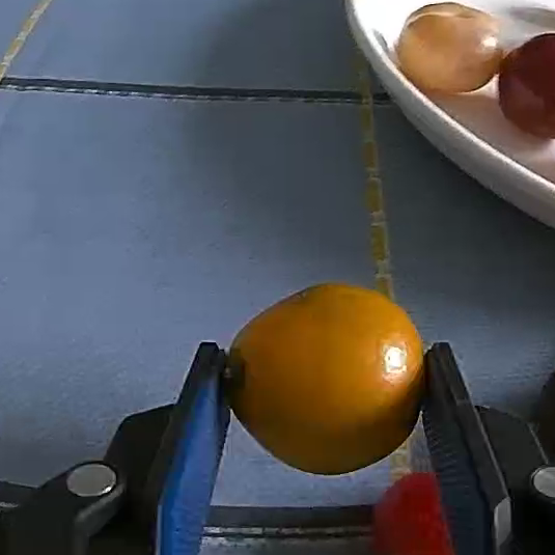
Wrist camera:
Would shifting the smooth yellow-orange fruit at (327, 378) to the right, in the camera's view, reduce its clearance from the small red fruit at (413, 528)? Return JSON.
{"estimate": "yes"}
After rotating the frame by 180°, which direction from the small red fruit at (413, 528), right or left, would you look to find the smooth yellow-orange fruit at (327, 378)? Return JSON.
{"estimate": "right"}
